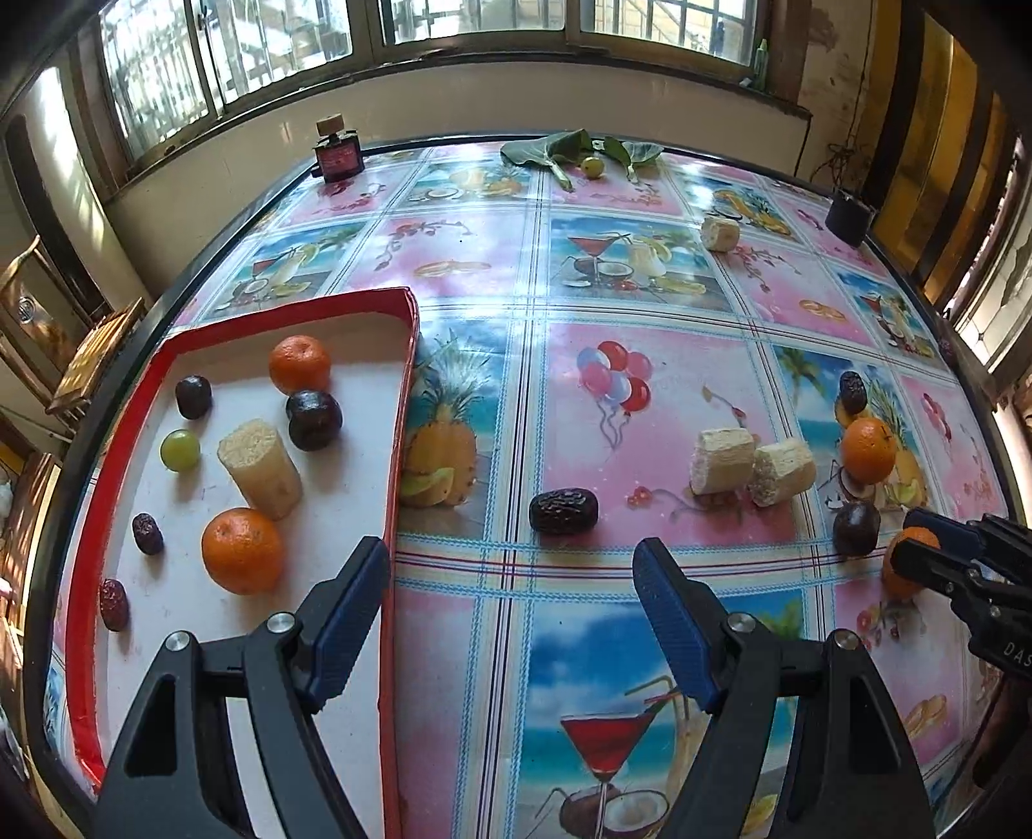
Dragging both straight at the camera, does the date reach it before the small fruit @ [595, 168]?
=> Yes.
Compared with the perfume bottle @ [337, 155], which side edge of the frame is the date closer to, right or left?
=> Right.
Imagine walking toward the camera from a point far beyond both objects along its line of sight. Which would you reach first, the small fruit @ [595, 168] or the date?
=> The small fruit.
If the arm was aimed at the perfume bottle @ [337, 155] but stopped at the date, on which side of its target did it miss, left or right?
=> Right.
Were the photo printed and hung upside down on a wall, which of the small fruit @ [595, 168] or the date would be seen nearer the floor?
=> The small fruit.
